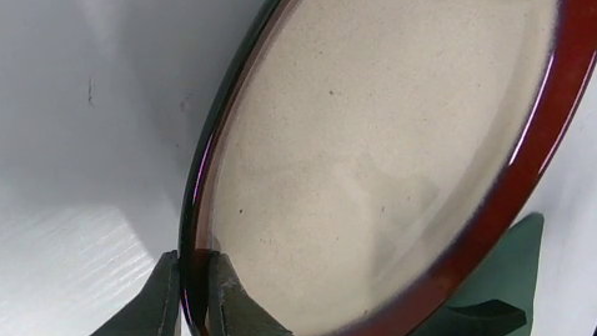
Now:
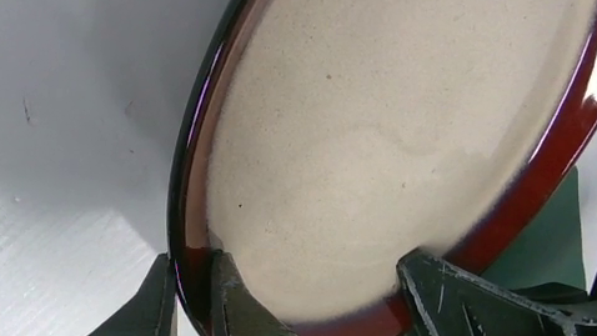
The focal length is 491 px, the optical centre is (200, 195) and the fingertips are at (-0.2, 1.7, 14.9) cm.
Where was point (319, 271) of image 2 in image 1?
[302, 288]
